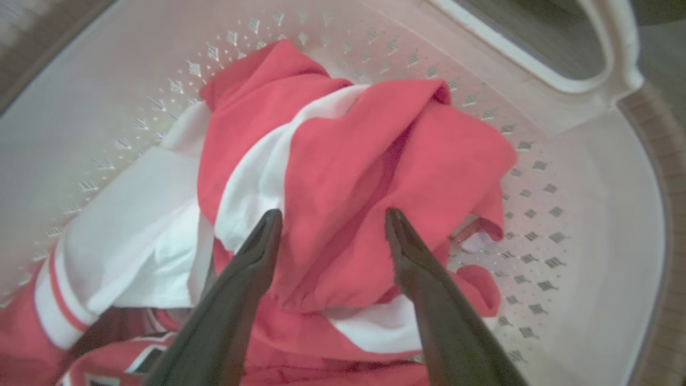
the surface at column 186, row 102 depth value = 139 millimetres
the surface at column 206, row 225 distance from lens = 132 millimetres
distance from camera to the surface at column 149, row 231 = 127 millimetres
